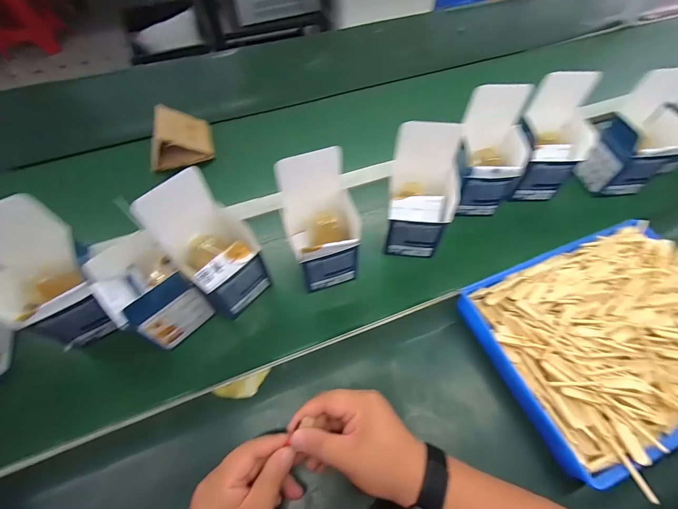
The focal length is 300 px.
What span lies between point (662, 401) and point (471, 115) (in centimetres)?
41.8

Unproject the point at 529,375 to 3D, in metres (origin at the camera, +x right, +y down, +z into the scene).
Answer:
(0.229, 0.145, 0.365)

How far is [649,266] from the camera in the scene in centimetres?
41.8

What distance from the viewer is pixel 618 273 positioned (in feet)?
1.354

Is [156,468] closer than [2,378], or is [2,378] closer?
[156,468]

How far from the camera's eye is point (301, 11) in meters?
1.891

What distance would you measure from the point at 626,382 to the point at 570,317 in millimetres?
84

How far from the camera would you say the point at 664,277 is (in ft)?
1.310

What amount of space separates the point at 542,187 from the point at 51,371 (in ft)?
2.857

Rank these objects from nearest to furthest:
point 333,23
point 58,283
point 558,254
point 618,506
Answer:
point 618,506 < point 58,283 < point 558,254 < point 333,23

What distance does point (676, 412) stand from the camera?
0.332 m

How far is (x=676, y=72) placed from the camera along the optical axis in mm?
477

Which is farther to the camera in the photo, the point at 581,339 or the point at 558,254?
the point at 558,254

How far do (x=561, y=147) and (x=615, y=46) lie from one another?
3.429 feet

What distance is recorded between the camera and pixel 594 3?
40.02 inches

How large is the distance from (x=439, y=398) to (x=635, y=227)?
0.397 m

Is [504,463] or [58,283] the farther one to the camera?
[58,283]

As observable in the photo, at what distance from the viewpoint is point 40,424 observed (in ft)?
1.713

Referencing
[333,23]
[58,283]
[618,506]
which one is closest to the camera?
[618,506]

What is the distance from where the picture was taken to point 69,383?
0.539 metres

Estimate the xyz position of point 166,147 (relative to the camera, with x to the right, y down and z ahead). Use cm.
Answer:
(-32.1, -19.8, 56.5)

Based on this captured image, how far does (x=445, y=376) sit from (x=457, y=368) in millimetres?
23

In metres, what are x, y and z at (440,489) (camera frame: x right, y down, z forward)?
(0.091, 0.209, 0.271)
